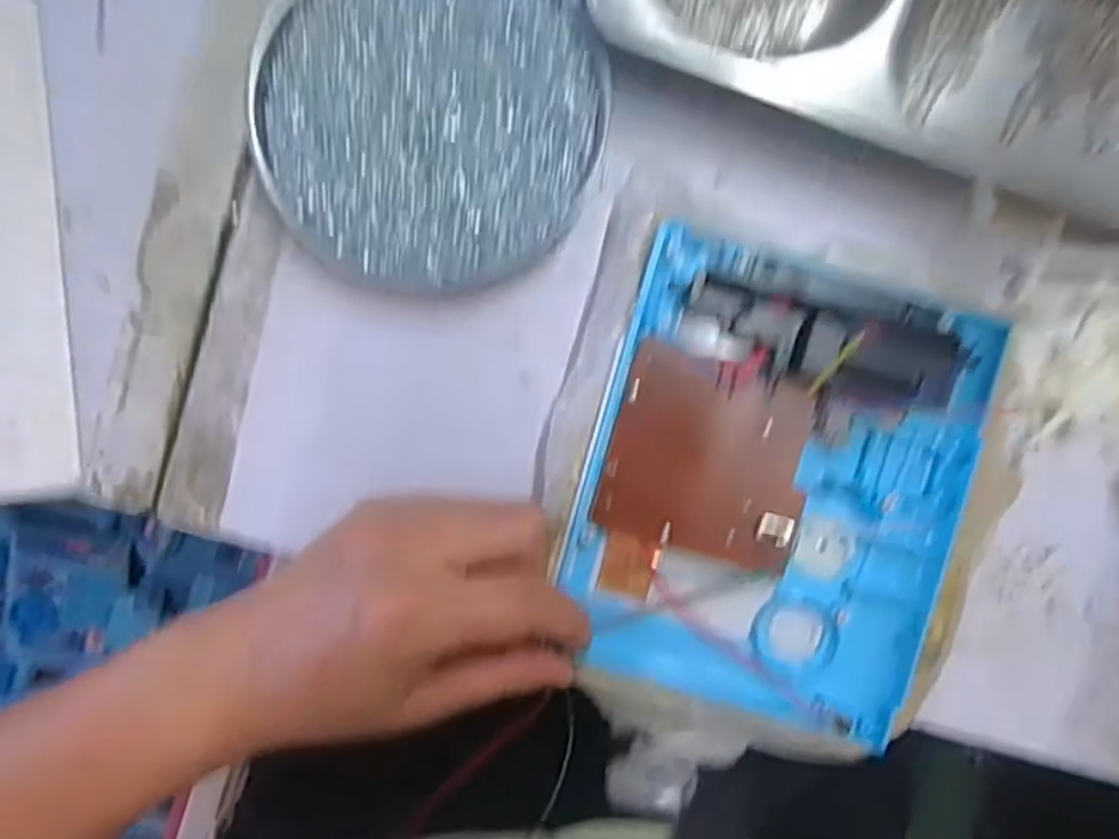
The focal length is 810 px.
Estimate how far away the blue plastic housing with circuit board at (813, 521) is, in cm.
29.3
